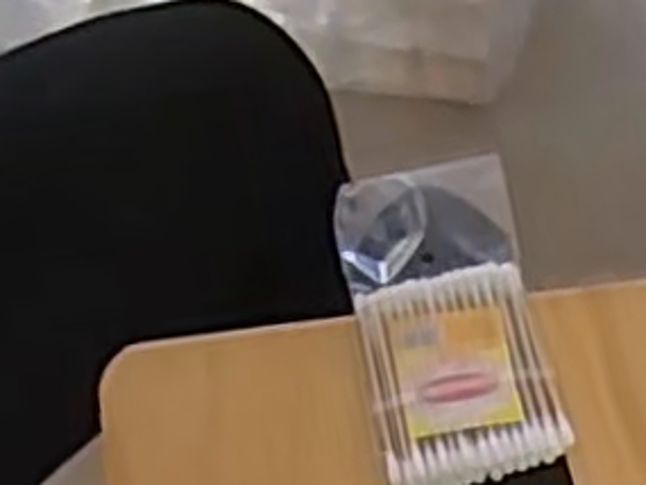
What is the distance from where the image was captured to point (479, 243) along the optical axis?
0.511 metres

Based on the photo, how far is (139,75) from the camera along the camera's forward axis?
58.7 centimetres

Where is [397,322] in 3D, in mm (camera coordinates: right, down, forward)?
(26, 28, 498)

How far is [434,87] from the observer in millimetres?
1113

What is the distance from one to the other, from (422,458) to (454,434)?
0.014 m

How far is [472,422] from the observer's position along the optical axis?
0.482 m

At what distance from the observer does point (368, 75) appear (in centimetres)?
109.6

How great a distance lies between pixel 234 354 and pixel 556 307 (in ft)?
0.388

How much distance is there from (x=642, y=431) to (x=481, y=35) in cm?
60.8

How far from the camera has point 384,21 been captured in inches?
39.93

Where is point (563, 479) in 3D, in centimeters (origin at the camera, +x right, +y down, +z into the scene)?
(8.3, 8.2, 48.3)

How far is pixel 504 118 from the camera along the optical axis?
3.733 ft

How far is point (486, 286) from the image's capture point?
19.87 inches

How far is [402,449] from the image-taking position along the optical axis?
0.486 meters

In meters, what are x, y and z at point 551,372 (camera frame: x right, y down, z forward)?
(0.080, 0.046, 0.493)
